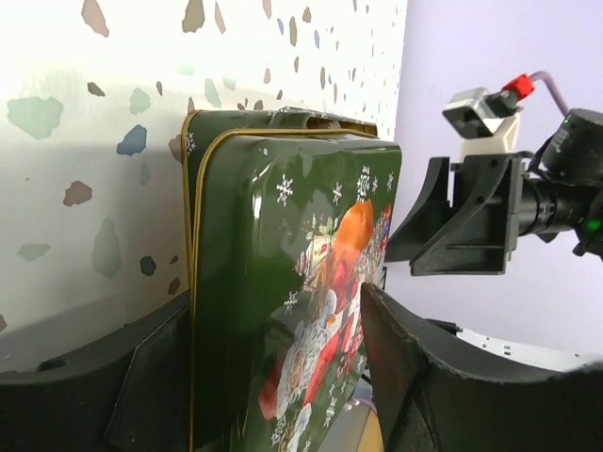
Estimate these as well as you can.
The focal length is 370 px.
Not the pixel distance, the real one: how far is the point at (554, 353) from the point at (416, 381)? 0.530 m
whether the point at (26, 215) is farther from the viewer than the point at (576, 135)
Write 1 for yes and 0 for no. 0
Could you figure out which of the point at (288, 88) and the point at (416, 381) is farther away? The point at (288, 88)
